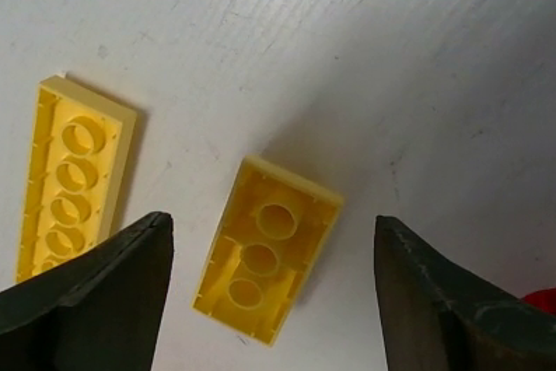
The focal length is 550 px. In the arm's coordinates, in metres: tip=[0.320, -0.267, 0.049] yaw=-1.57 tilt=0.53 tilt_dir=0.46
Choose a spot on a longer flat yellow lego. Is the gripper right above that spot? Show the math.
Longer flat yellow lego: at (74, 179)
Where the gripper would land: (288, 196)
Error right in the image ≈ -0.083 m
Error up in the image ≈ -0.009 m (measured in the arm's xy plane; from this camera angle, the point appears above the landing spot)
Image right, in the arm's axes = (cos(yaw), sin(yaw)) = (cos(-1.57), sin(-1.57)) = (0.001, -1.000)
Image up, in the arm's axes = (-sin(yaw), cos(yaw)) = (1.000, 0.001)
Move = error right × image right + error up × image up = -0.083 × (0.001, -1.000) + (-0.009) × (1.000, 0.001) = (-0.009, 0.083) m
New position = tip + move = (0.320, -0.267) + (-0.009, 0.083) = (0.311, -0.184) m
Length of the move = √((-0.009)² + 0.083²) = 0.083 m
Lined up (within 0.02 m)? 0.083 ≥ 0.02, so no
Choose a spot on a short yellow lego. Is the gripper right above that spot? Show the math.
Short yellow lego: at (266, 268)
Where the gripper would land: (288, 196)
Error right in the image ≈ -0.007 m
Error up in the image ≈ -0.026 m
Image right, in the arm's axes = (cos(yaw), sin(yaw)) = (cos(-1.57), sin(-1.57)) = (0.001, -1.000)
Image up, in the arm's axes = (-sin(yaw), cos(yaw)) = (1.000, 0.001)
Move = error right × image right + error up × image up = -0.007 × (0.001, -1.000) + (-0.026) × (1.000, 0.001) = (-0.026, 0.007) m
New position = tip + move = (0.320, -0.267) + (-0.026, 0.007) = (0.294, -0.260) m
Length of the move = √((-0.026)² + 0.007²) = 0.027 m
Lined up (within 0.02 m)? 0.027 ≥ 0.02, so no
